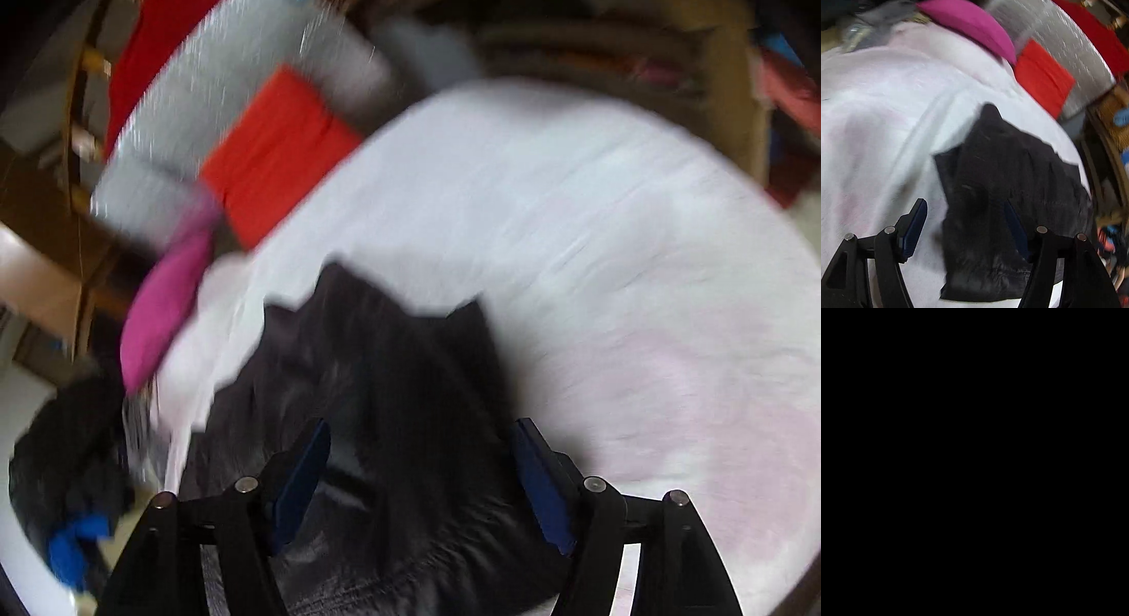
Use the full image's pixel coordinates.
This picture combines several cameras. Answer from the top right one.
How far away does point <862, 128> sit from the point where this was shot? -> 15.0 centimeters
How far away does the white textured bedspread located at <857, 130> sit from the point where this was shot? -> 14.5 centimeters
How far away does point <927, 130> sit from the point where this was shot? -> 20.4 centimeters
How far away does point <844, 167> sit from the point where this was shot? -> 11.8 centimeters
How far away does point <858, 251> sit from the point where this was shot? -> 4.6 centimeters
How far away does point <997, 44> sit from the point where this was shot? -> 36.2 centimeters
